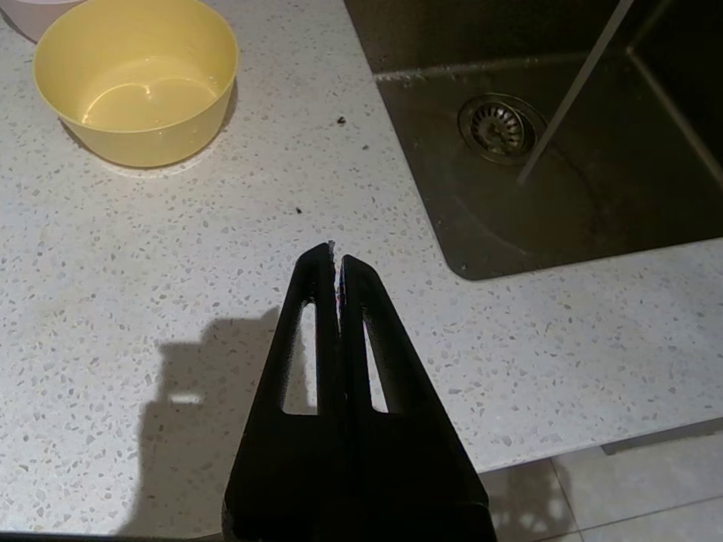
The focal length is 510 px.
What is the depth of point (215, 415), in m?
0.253
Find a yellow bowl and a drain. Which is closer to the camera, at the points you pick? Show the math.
Yellow bowl: pixel (138, 56), depth ≈ 33.8 cm
Drain: pixel (500, 122), depth ≈ 64.6 cm
Comparison: 33.8 < 64.6
Answer: yellow bowl
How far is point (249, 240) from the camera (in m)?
0.295
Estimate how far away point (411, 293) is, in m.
0.288
